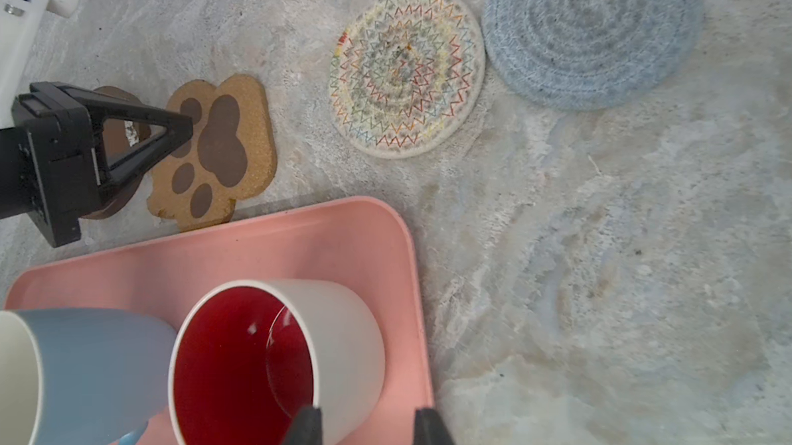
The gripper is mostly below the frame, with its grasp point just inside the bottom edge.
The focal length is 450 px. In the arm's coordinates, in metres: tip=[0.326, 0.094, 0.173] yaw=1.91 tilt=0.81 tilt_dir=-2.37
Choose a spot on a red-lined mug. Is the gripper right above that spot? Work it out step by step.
Red-lined mug: at (349, 331)
Spot straight below the gripper: (496, 354)
Gap right in the picture ≈ -0.064 m
Gap up in the picture ≈ 0.012 m
Picture right, in the arm's axes = (cos(yaw), sin(yaw)) = (cos(1.91), sin(1.91)) = (-0.333, 0.943)
Picture up, in the arm's axes = (-sin(yaw), cos(yaw)) = (-0.943, -0.333)
Move = gap right · picture right + gap up · picture up = -0.064 · (-0.333, 0.943) + 0.012 · (-0.943, -0.333) = (0.010, -0.064) m
Goal = tip + move = (0.326, 0.094) + (0.010, -0.064) = (0.336, 0.030) m
Length of the move = √(0.010² + (-0.064)²) = 0.065 m
Lined up (within 0.02 m)? 0.065 ≥ 0.02, so no
